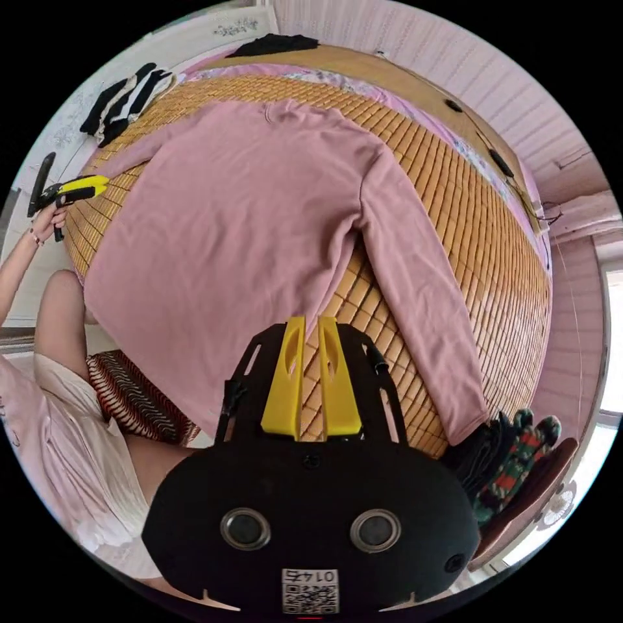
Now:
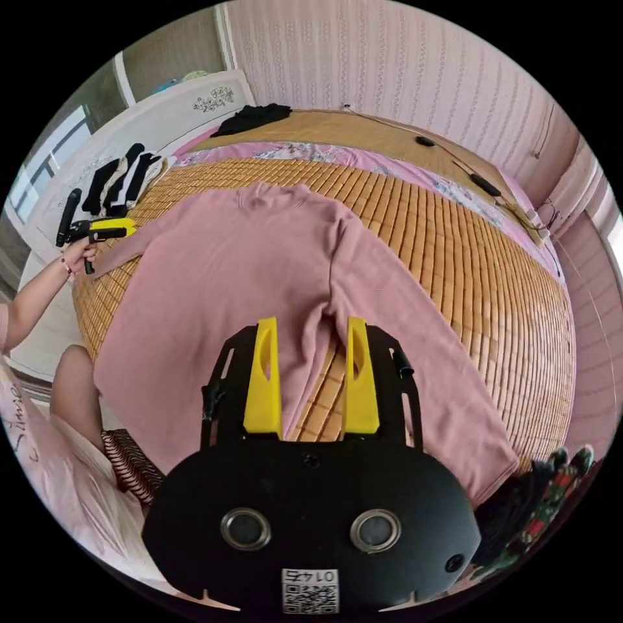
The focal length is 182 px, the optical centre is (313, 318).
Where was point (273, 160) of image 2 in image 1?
[301, 81]
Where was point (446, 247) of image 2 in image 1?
[455, 193]
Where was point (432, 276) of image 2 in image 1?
[439, 210]
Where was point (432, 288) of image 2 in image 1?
[438, 220]
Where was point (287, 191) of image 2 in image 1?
[320, 111]
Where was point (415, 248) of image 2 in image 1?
[429, 184]
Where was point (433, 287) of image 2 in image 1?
[439, 219]
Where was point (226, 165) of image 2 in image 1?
[248, 79]
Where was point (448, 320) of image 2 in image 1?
[447, 252]
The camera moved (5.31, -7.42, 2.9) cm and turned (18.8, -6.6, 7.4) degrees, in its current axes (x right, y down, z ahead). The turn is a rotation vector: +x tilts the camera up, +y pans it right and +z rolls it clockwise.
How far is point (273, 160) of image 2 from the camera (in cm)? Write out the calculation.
Match in image 1: (301, 81)
Lens distortion: too large to triangulate
Depth by eye ≈ 48.4 cm
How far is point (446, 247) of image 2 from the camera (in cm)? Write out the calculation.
Match in image 1: (455, 193)
Lens distortion: too large to triangulate
Depth by eye ≈ 31.5 cm
